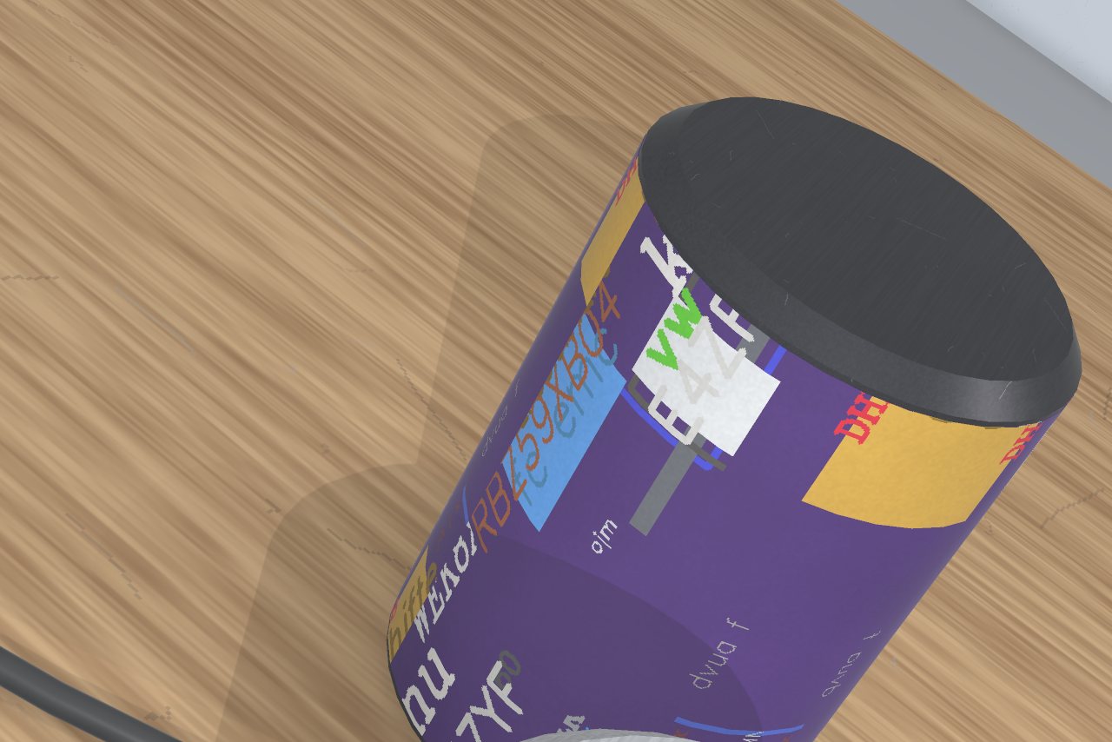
what's the real distance the spot at pixel (877, 618) to the can at (734, 441)
I need it in cm. Number only.

4.3

What depth would a depth sensor at the camera report for the spot at pixel (877, 618)? I need it in cm. Number only.

29.3

Okay, how far behind the can at (734, 441) does the spot at pixel (884, 149) sit? I need it in cm. Number only.

4.3

How far is the spot at pixel (903, 422) from me, looking through this camera? I need it in cm. Number only.

26.4

Along the viewing direction, how far away is the spot at pixel (894, 353)? I need it in cm. Number only.

26.2

